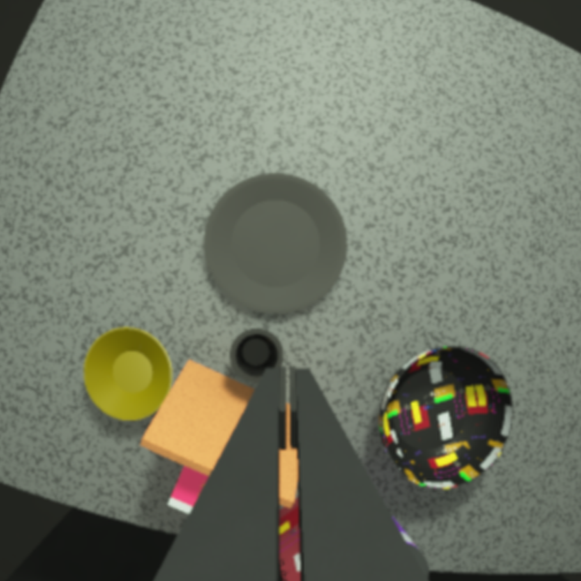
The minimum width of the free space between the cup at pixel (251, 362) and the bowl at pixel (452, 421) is 9.8 centimetres.
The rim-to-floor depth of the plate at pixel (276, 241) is 0.7 centimetres.
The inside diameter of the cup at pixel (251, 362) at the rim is 3.7 centimetres.
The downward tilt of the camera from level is 83°.
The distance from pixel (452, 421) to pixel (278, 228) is 26.7 centimetres.
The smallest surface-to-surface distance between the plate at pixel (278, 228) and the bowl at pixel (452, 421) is 10.0 centimetres.
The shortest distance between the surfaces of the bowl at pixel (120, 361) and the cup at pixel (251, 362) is 5.7 centimetres.
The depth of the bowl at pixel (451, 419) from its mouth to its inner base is 5.1 centimetres.
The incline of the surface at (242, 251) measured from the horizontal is 0°.
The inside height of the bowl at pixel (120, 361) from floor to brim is 2.1 centimetres.
